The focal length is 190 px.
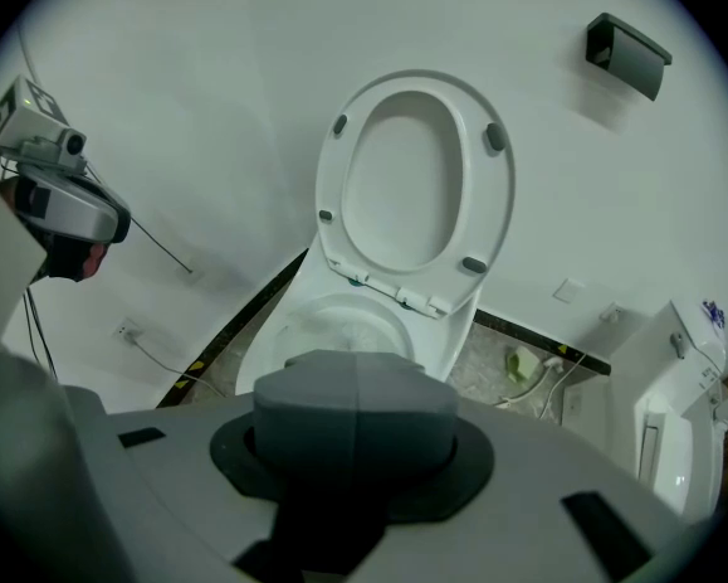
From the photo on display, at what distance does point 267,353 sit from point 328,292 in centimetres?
20.6

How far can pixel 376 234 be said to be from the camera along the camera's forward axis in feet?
1.281

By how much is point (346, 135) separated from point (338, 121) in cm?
3.1

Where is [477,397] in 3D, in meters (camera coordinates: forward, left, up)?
(0.627, -0.446, -0.414)

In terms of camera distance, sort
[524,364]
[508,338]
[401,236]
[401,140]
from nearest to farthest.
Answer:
[401,140], [401,236], [524,364], [508,338]

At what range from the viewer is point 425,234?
0.339m

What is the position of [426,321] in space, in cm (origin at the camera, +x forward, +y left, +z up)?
(39.6, -13.6, -6.5)

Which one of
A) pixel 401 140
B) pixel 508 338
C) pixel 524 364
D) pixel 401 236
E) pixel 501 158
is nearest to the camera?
pixel 501 158

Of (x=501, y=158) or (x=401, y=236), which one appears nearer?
(x=501, y=158)

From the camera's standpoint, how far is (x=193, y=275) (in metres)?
0.580

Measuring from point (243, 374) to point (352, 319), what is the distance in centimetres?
30.0

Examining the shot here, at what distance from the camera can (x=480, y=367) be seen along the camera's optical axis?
2.310 feet

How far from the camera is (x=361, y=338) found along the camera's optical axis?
53.3 cm

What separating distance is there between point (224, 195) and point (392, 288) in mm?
748

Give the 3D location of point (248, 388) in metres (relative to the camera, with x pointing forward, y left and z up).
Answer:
(0.311, 0.225, -0.191)

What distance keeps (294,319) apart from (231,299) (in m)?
0.550

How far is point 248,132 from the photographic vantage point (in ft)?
1.865

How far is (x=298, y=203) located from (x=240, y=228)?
1.113 ft

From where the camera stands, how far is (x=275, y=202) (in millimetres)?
841

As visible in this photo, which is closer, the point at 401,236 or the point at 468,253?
the point at 468,253

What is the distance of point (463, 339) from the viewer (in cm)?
32.9

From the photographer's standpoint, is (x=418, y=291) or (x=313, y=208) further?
(x=313, y=208)

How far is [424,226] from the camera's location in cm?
33.4
